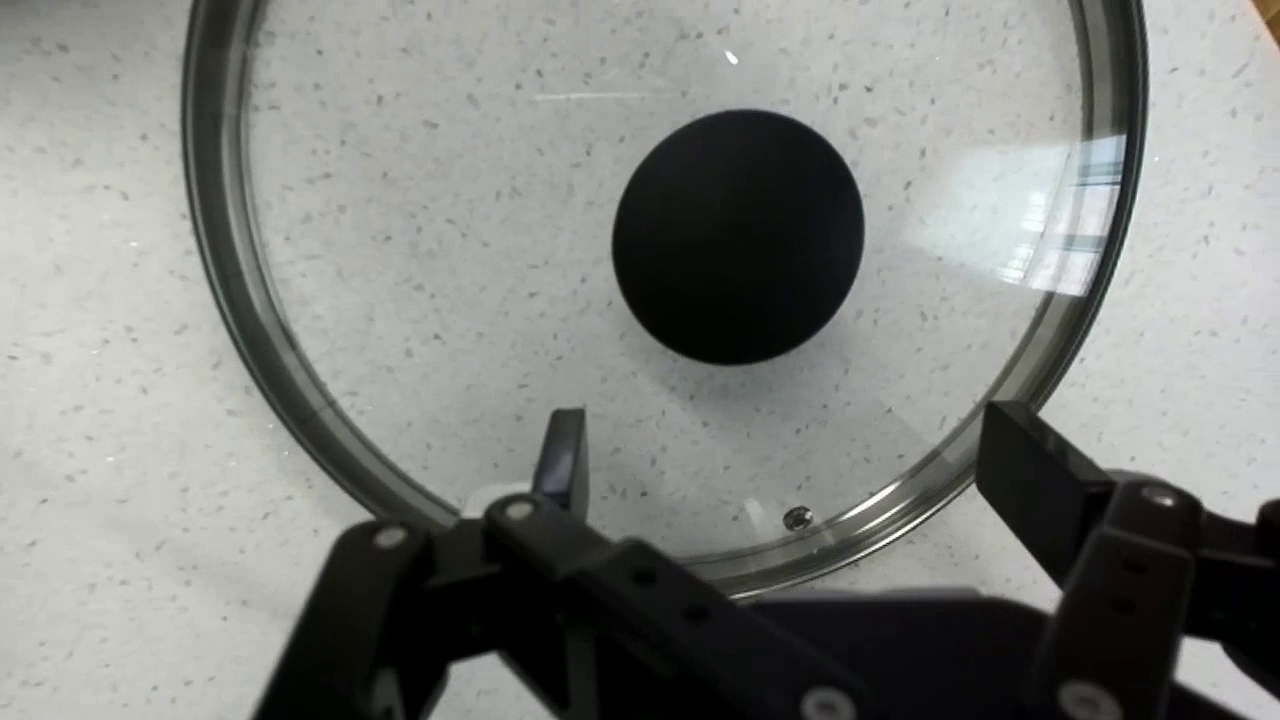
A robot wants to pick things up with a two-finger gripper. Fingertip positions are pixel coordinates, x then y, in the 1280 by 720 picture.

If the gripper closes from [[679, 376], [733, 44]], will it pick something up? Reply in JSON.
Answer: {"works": true}

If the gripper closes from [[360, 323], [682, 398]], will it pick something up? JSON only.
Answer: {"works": false, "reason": "misses"}

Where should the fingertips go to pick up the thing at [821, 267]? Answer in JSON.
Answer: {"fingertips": [[622, 343], [815, 95]]}

